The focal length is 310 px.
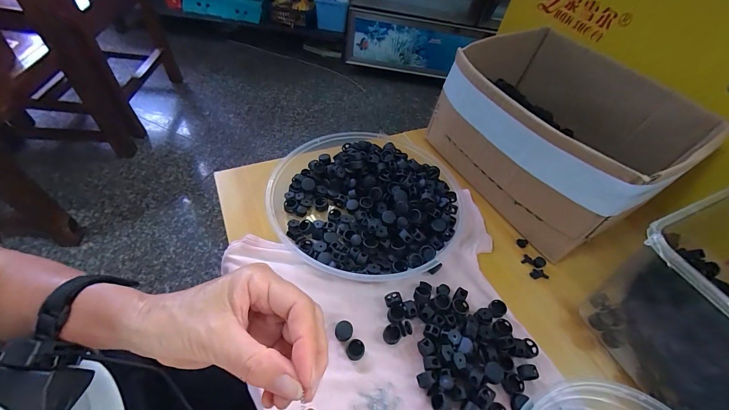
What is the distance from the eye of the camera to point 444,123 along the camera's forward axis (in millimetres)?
453

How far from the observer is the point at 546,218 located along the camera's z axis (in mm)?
356

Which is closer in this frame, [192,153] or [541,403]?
[541,403]

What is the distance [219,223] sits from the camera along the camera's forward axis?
37.57 inches

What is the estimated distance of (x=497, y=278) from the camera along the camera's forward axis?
367mm

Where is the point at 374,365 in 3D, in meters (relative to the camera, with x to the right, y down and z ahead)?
(0.010, 0.149, 0.284)

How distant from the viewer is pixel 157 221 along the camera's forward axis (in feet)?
3.071

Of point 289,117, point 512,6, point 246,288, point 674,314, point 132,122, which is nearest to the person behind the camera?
point 246,288

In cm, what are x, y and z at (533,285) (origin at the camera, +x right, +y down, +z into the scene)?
(19.9, 9.5, 36.1)

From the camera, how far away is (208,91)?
137.3 cm

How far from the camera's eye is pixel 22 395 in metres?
0.204

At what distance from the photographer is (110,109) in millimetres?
976

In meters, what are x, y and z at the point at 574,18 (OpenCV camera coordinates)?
(0.343, -0.306, 0.502)

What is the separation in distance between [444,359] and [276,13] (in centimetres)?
171.9

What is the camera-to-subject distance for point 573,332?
1.075 feet

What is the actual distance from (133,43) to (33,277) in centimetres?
171.8

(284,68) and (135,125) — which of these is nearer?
(135,125)

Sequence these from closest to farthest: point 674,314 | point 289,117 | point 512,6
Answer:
point 674,314 < point 512,6 < point 289,117

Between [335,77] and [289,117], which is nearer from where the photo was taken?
[289,117]

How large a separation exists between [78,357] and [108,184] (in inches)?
39.61

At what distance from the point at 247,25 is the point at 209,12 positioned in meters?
0.178

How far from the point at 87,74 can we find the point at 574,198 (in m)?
1.213

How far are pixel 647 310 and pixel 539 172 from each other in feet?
0.590
